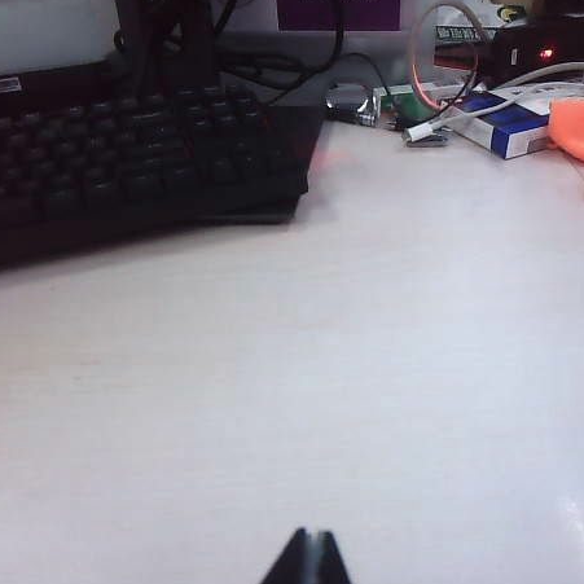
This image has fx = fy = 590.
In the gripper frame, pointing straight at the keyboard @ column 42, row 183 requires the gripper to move down.
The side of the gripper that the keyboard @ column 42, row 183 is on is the left.
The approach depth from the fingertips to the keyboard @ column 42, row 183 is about 0.29 m.
